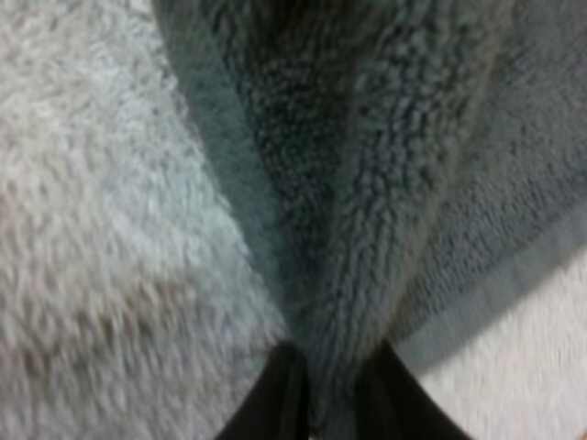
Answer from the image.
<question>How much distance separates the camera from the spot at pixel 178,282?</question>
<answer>Approximately 9.1 centimeters.</answer>
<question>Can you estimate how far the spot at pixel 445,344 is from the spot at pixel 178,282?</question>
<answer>Straight line: 7.0 centimeters.</answer>
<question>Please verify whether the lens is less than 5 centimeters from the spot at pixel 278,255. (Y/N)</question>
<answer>N</answer>
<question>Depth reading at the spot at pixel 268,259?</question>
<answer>Its depth is about 9.8 centimeters.</answer>
